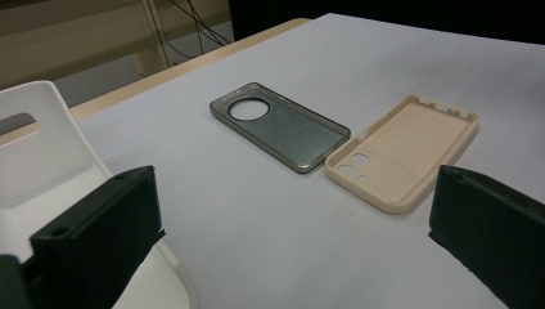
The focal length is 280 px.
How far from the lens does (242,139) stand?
12.38 inches

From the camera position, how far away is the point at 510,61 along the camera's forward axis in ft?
1.30

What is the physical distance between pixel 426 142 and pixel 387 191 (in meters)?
0.08

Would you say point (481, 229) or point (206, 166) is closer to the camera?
point (481, 229)

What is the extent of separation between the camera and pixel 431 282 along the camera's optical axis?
18.2cm

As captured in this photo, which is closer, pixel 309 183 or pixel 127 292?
pixel 127 292

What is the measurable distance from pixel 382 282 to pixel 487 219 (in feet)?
0.44

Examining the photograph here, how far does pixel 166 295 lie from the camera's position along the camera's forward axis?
0.19 meters

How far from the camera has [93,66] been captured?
145.5 centimetres

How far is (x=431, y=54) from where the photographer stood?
0.44m

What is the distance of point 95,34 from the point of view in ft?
4.57

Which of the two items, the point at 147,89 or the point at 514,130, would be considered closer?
the point at 514,130

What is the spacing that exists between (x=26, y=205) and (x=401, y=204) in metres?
0.34

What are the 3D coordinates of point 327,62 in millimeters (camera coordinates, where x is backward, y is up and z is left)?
(-451, 149, -89)

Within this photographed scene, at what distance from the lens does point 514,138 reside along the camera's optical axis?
281 mm

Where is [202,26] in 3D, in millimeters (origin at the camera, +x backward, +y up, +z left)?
(-1715, 792, 431)

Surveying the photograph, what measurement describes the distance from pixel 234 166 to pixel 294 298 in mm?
139
